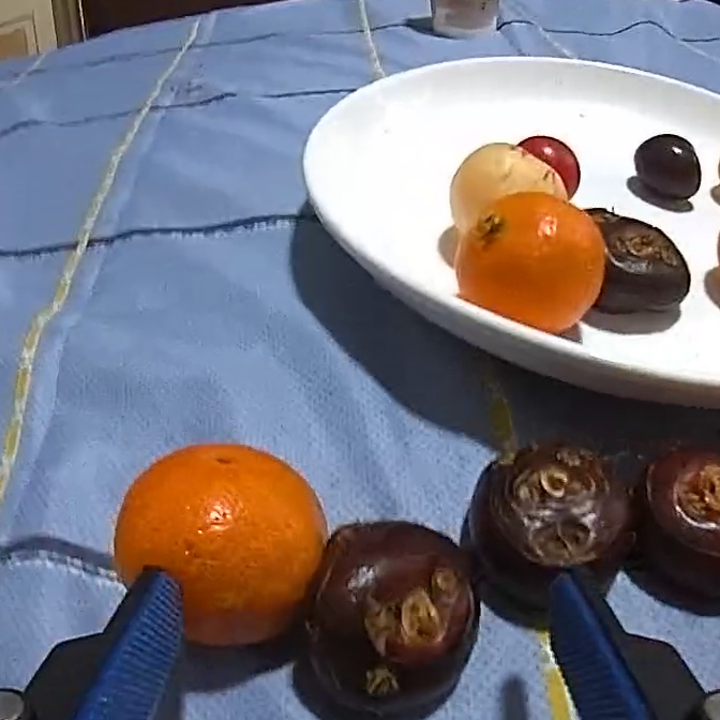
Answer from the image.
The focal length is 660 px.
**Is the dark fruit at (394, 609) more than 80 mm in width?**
nope

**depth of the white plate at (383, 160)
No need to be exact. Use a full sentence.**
The z-distance from the camera to the white plate at (383, 160) is 272 mm.

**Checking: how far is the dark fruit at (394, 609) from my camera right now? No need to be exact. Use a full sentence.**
The dark fruit at (394, 609) is at a depth of 125 mm.

